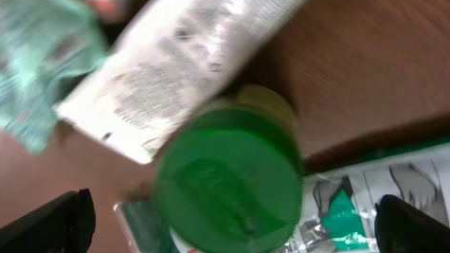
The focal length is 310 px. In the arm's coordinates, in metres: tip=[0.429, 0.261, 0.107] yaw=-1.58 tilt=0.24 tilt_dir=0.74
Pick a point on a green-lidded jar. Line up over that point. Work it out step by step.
Green-lidded jar: at (227, 193)
Where the gripper would land: (239, 164)
Error right in the image ≈ -0.005 m
Error up in the image ≈ -0.014 m
Image right, in the arm's axes = (cos(yaw), sin(yaw)) = (cos(-1.58), sin(-1.58)) = (-0.009, -1.000)
Image up, in the arm's axes = (-sin(yaw), cos(yaw)) = (1.000, -0.009)
Move = error right * image right + error up * image up = -0.005 * (-0.009, -1.000) + (-0.014) * (1.000, -0.009) = (-0.014, 0.005) m
Goal = tip + move = (0.429, 0.261) + (-0.014, 0.005) = (0.415, 0.266) m
Length of the move = sqrt((-0.014)^2 + 0.005^2) = 0.015 m
Lined up already (within 0.02 m)? 0.015 < 0.02, so yes
